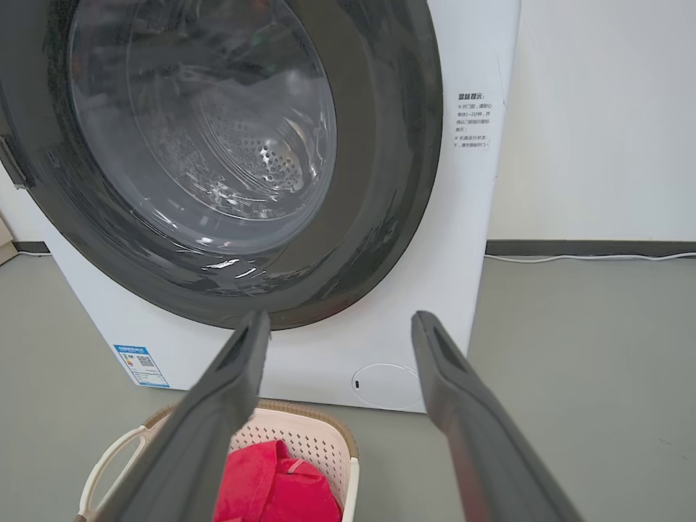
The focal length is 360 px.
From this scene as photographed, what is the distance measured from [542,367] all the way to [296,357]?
0.495 meters

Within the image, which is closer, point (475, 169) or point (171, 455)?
point (171, 455)

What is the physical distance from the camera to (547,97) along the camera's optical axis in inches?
34.30

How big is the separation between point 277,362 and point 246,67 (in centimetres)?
41.0

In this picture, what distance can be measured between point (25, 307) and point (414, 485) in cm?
125.2

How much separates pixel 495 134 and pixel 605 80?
71.0 centimetres

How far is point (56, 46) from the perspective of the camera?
37.7cm

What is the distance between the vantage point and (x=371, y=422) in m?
0.612

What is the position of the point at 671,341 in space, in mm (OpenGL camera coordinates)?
(674, -167, -730)

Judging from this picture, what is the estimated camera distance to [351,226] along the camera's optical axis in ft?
1.292

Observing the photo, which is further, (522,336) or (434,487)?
(522,336)

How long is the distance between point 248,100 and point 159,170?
15.6cm

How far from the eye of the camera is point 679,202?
954 millimetres

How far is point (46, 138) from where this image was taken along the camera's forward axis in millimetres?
413

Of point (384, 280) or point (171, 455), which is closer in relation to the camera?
point (171, 455)

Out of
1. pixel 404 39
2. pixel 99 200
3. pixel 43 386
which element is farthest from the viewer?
pixel 43 386

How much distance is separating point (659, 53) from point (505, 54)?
2.487ft

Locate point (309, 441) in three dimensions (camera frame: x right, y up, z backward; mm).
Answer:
(-54, -251, -476)

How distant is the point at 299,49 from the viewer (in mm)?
368

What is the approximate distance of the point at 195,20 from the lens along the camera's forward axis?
0.378 meters

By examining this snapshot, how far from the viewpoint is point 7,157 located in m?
0.410

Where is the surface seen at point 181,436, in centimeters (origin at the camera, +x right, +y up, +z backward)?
(-3.0, -3.2, -6.1)

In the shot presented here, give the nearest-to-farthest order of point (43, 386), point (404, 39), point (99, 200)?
point (404, 39)
point (99, 200)
point (43, 386)
